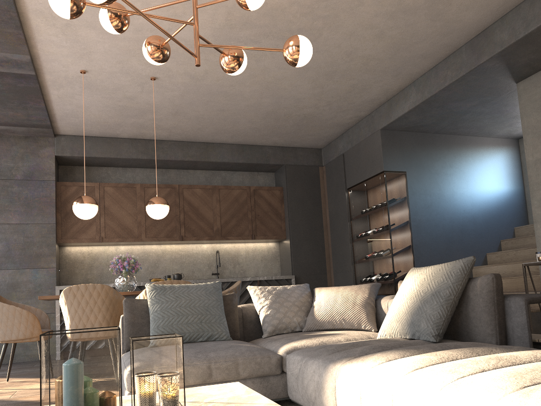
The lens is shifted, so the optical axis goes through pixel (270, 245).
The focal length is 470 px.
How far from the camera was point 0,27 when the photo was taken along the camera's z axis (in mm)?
3888

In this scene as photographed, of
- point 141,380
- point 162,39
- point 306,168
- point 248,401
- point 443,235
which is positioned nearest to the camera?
point 141,380

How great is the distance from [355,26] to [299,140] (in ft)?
10.1

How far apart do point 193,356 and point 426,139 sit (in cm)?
510

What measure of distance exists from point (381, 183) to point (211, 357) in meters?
4.34

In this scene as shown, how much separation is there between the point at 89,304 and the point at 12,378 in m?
1.57

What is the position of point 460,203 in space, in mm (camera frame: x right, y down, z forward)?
(2636, -583, 6476)

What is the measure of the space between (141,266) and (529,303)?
5860mm

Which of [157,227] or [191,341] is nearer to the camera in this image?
[191,341]

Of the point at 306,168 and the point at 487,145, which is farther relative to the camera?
the point at 306,168

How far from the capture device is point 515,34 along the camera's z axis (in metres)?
4.14

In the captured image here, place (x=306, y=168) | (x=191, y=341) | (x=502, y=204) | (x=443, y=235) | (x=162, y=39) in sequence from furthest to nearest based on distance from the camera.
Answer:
(x=306, y=168) → (x=502, y=204) → (x=443, y=235) → (x=162, y=39) → (x=191, y=341)

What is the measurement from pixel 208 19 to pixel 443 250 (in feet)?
13.6

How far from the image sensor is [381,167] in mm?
6179

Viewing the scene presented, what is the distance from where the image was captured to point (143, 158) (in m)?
6.82

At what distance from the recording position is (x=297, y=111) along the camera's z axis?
619 centimetres

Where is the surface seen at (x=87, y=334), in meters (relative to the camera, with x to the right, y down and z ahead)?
(-0.49, 0.24, 1.25)

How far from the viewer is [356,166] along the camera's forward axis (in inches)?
267

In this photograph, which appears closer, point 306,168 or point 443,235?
point 443,235

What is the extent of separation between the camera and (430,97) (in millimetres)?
5231

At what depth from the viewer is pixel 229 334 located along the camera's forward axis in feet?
9.95

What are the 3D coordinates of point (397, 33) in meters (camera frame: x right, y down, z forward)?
(1.20, -2.02, 4.43)

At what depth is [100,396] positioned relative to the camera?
1.24 meters
